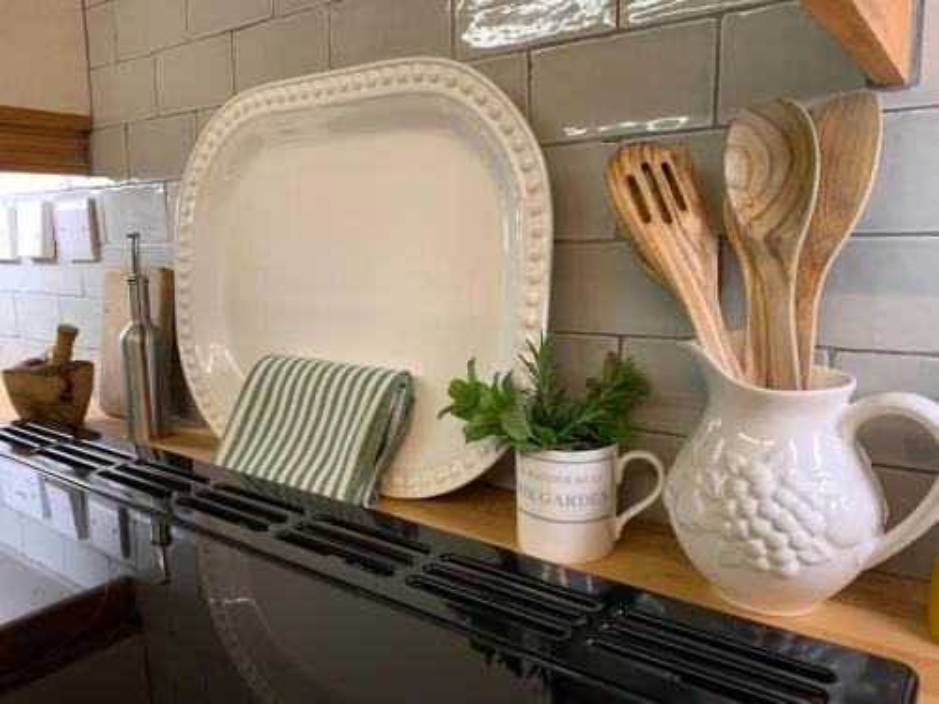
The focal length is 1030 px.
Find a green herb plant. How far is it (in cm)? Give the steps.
Pixel: (549, 404)
Edge pixels: (440, 412), (648, 391)
Size in pixels = √((648 - 440)² + (412 - 391)²) = 209 px
True size ≈ 16.9 cm
Depth = focal length · true size / size in pixels = 1030 · 16.9 / 209 = 83.3 cm
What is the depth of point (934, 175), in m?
0.733
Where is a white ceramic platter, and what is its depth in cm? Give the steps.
Pixel: (365, 243)
Edge pixels: (177, 224), (549, 261)
Size in pixels = √((549 - 177)² + (261 - 224)²) = 374 px
True size ≈ 35.7 cm
Depth = focal length · true size / size in pixels = 1030 · 35.7 / 374 = 98.3 cm
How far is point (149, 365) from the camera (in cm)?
116.0
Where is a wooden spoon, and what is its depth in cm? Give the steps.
Pixel: (834, 199)
Edge pixels: (804, 383), (861, 91)
Size in pixels = √((861 - 804)² + (383 - 91)²) = 298 px
True size ≈ 20.7 cm
Depth = focal length · true size / size in pixels = 1030 · 20.7 / 298 = 71.5 cm
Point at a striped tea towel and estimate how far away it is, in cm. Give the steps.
Pixel: (318, 425)
Edge pixels: (226, 428), (410, 421)
Size in pixels = √((410 - 226)² + (428 - 421)²) = 184 px
True size ≈ 17.5 cm
Depth = focal length · true size / size in pixels = 1030 · 17.5 / 184 = 98.0 cm
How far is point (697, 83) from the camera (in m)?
0.813
